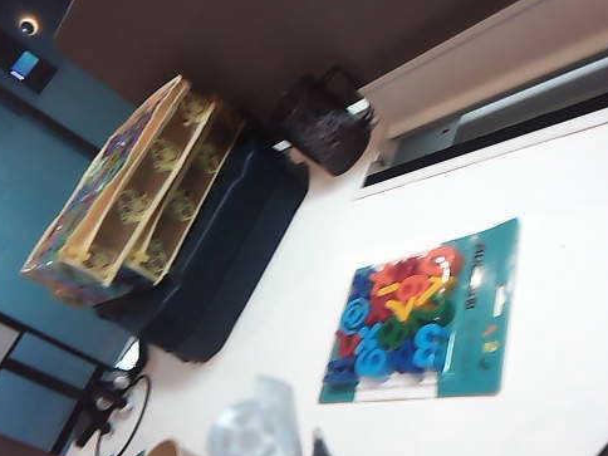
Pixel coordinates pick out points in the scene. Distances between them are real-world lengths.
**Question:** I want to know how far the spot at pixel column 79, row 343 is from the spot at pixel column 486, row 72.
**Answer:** 2.761 metres.

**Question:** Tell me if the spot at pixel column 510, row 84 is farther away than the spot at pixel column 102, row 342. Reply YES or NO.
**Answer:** NO.

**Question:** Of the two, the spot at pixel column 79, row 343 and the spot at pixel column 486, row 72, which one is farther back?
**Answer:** The spot at pixel column 79, row 343.

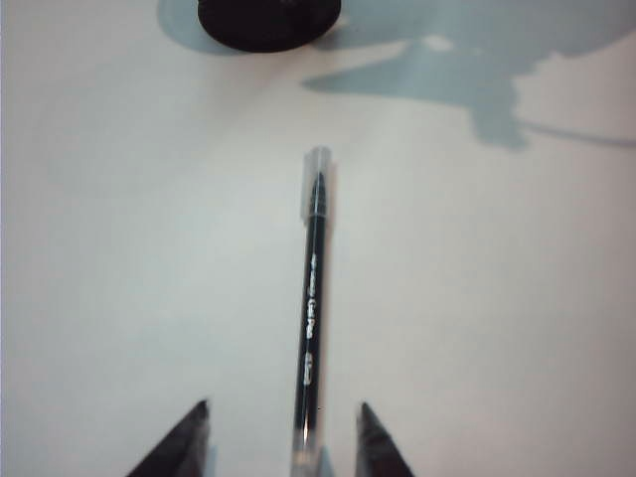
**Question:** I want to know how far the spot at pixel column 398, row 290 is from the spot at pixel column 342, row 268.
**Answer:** 0.024 metres.

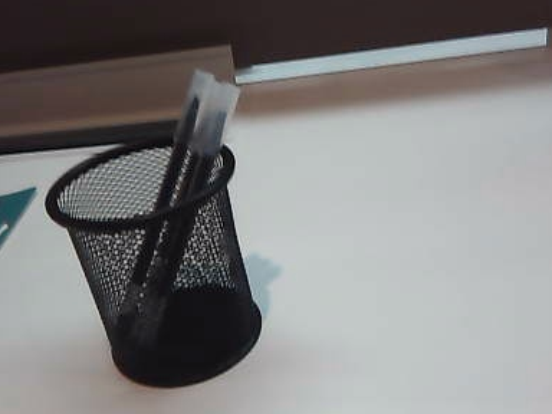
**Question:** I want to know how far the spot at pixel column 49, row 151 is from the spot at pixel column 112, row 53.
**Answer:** 0.140 metres.

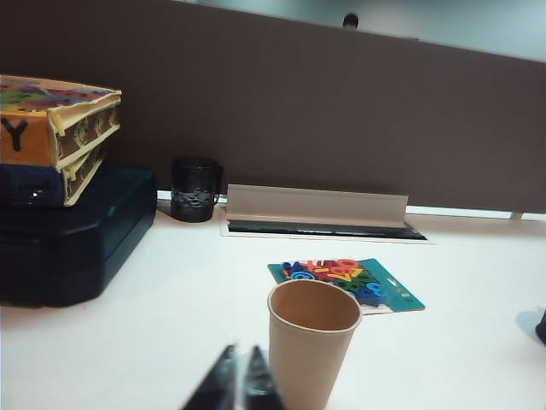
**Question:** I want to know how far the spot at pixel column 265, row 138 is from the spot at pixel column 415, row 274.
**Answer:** 0.352 metres.

